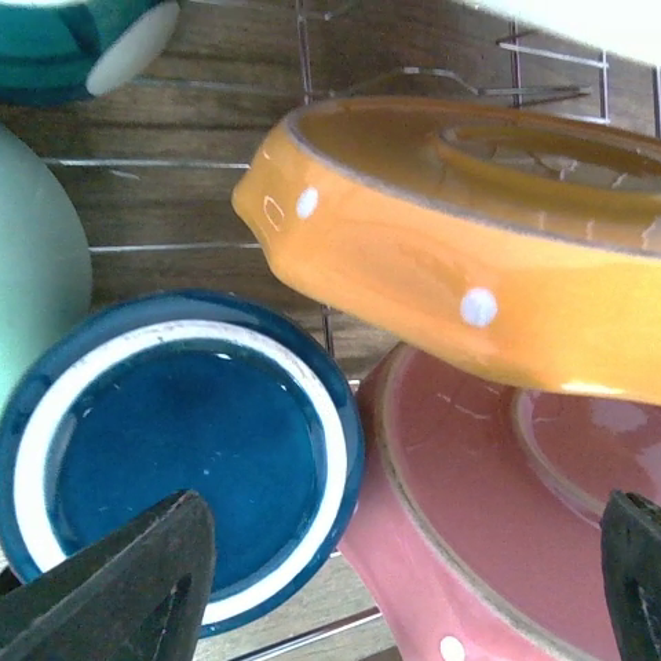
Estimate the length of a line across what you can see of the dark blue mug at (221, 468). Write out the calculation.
Actual size: about 7.9 cm
Edge pixels: (7, 403), (353, 508)
Size in the image = sqrt((353 - 7)^2 + (508 - 403)^2) = 362 px
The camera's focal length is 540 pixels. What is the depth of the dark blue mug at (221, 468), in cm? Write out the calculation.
Distance from the camera = focal length * actual size / size in the image = 540 * 7.9 / 362 = 11.8 cm
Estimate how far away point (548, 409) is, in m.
0.184
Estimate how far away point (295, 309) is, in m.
0.246
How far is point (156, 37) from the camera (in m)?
0.171
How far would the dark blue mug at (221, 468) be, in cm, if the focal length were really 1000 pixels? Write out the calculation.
Distance from the camera = focal length * actual size / size in the image = 1000 * 7.9 / 362 = 21.8 cm
